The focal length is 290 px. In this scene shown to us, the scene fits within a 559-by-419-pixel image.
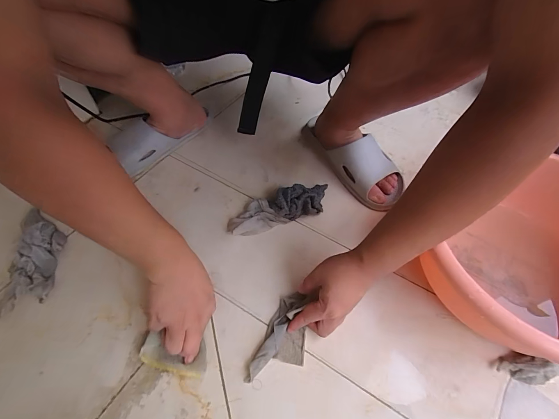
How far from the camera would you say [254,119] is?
0.53 meters

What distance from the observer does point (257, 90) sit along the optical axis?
1.592 feet

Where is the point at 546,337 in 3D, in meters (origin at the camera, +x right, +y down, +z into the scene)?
(0.257, 0.123, 0.285)

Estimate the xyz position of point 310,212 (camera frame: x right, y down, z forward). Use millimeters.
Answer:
(52, 5, 503)

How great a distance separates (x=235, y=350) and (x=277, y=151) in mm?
383

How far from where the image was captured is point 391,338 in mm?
394

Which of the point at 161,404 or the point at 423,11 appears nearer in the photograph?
the point at 423,11

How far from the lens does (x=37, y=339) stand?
0.40 m

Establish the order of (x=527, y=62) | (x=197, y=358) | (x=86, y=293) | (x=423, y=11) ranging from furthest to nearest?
1. (x=86, y=293)
2. (x=197, y=358)
3. (x=423, y=11)
4. (x=527, y=62)

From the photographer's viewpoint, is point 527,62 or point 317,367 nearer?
point 527,62

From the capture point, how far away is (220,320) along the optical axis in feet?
1.36

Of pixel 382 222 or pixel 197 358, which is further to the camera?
pixel 197 358

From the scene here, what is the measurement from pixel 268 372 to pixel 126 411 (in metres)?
0.17

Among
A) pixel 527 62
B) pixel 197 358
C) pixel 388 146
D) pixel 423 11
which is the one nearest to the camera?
pixel 527 62

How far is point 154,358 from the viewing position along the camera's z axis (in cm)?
37.0

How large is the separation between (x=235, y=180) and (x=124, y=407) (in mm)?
382

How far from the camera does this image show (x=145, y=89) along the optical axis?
47.6 cm

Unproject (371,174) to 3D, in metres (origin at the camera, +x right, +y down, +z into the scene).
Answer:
(0.164, -0.062, 0.529)

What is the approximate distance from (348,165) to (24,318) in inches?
21.76

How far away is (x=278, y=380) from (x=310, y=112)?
55.7cm

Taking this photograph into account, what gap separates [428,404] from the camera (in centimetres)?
35.9

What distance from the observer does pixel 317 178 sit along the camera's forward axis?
565 mm

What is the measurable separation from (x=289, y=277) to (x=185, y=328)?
165mm
